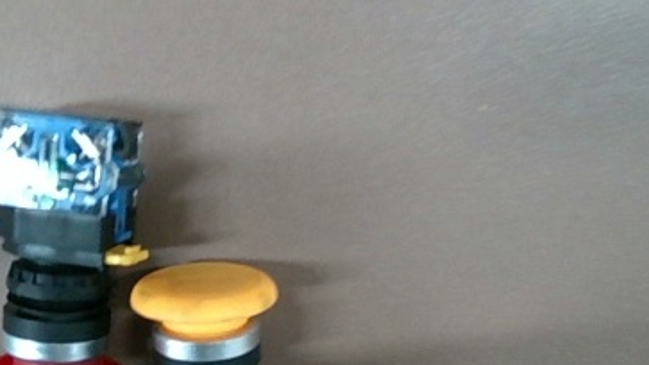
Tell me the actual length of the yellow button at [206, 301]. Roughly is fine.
Estimated 4 cm.
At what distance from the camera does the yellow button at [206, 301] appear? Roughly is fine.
About 18 cm.
